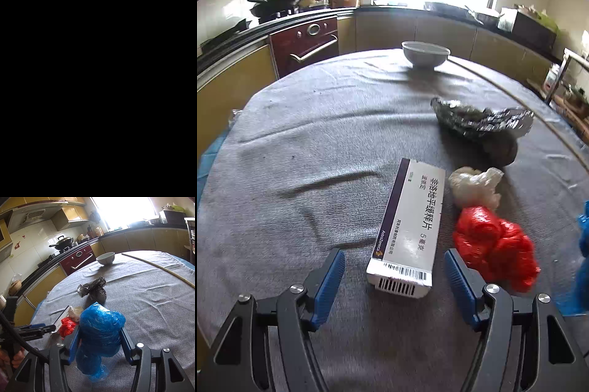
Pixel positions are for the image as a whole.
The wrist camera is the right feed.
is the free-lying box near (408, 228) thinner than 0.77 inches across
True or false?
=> False.
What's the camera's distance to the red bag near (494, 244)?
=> 4.8 inches.
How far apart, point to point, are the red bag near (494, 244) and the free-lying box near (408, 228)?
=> 2.6 inches.
